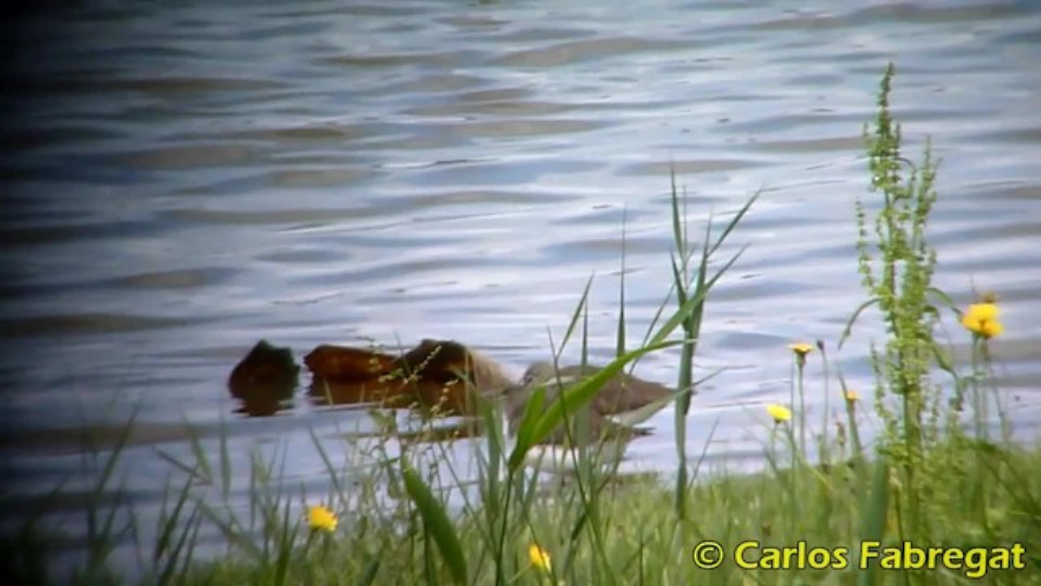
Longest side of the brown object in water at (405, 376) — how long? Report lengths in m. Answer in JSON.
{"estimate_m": 0.26}
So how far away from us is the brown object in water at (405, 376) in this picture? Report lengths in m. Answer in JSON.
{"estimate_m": 2.69}
